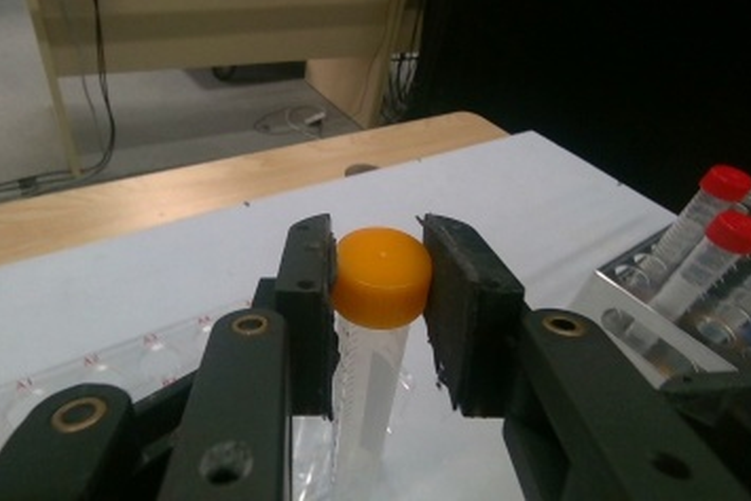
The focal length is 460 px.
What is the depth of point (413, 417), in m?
0.265
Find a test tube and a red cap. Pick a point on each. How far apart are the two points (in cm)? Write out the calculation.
Test tube: at (726, 184), depth ≈ 24.8 cm
Red cap: at (737, 231), depth ≈ 21.2 cm
Gap across the image ≈ 3.7 cm
Depth gap = 24.8 - 21.2 = 3.6 cm
Total distance = sqrt(gap across the image^2 + depth gap^2) = sqrt(3.7^2 + 3.6^2) = 5.2 cm
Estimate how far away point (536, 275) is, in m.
0.374
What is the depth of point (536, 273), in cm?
37.6
